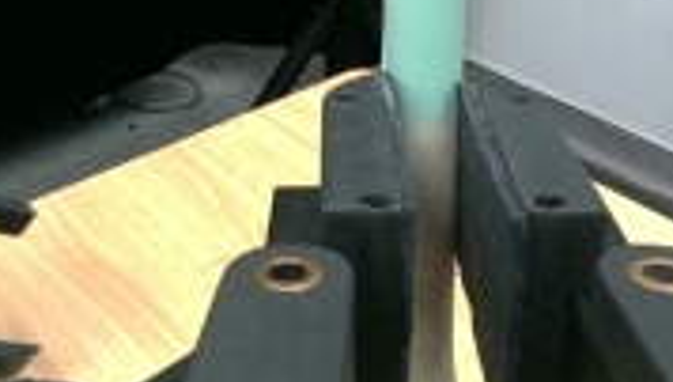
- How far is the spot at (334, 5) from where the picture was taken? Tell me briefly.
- Approximately 1.68 metres.
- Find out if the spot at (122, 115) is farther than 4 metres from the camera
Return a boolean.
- False
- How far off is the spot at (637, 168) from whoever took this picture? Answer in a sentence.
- The depth is 1.72 metres.
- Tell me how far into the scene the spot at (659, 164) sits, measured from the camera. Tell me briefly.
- 1.69 metres from the camera.
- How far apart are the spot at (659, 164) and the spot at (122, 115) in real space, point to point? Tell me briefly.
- Roughly 1.17 metres.
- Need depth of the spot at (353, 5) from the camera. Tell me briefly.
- 1.67 metres.
